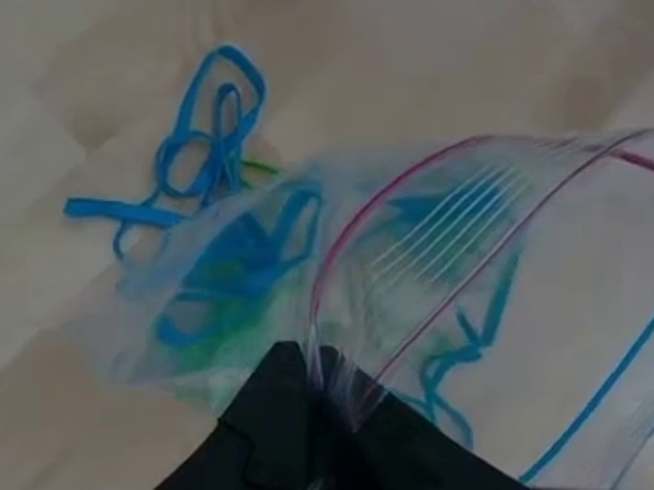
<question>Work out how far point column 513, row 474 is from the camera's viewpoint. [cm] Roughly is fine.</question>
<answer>Somewhere near 33 cm.</answer>
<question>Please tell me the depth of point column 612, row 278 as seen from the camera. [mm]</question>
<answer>It's roughly 365 mm from the lens.</answer>
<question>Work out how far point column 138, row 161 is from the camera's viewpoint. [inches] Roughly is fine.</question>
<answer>It's about 10 in away.</answer>
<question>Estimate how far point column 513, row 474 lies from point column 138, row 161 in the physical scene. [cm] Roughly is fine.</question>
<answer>About 25 cm, straight-line.</answer>
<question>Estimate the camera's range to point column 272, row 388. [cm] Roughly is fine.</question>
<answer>Roughly 8 cm.</answer>
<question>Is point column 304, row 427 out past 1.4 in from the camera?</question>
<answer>Yes.</answer>
